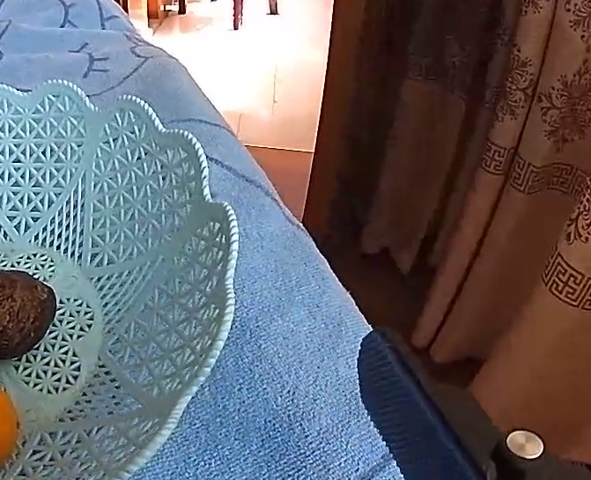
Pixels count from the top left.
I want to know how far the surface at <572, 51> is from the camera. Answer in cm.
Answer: ~63.9 cm
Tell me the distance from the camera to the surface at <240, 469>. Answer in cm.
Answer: ~17.2 cm
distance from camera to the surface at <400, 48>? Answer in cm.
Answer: ~96.7 cm
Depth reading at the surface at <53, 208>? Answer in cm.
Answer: ~23.6 cm
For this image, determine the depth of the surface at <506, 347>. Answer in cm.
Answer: ~71.9 cm
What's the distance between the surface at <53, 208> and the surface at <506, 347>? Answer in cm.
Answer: ~66.1 cm
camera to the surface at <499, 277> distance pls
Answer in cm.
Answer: ~88.5 cm
